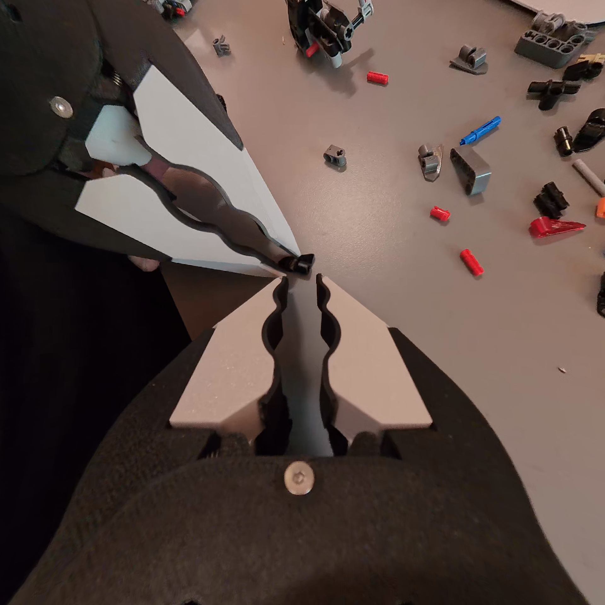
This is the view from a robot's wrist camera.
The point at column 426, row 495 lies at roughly 5 cm from the camera.
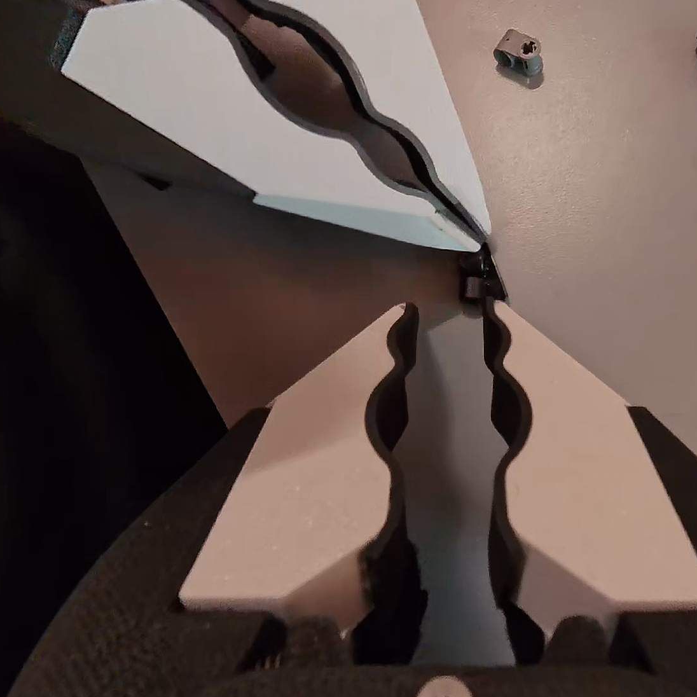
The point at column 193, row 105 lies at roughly 12 cm from the camera.
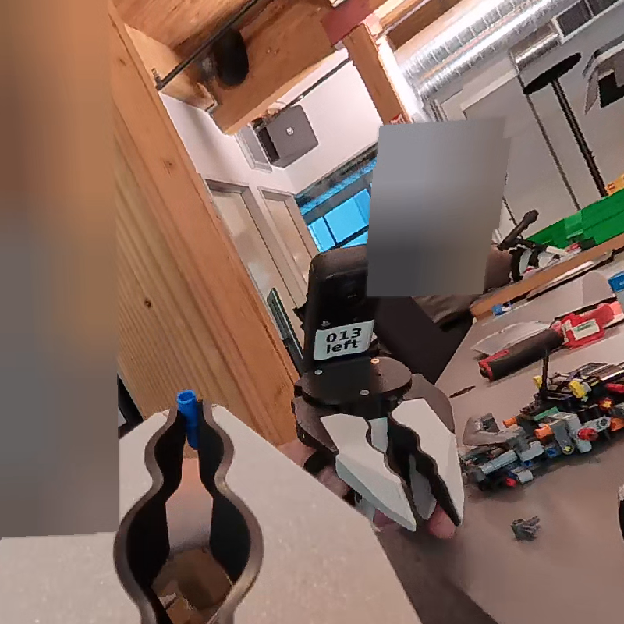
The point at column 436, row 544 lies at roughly 39 cm from the camera.
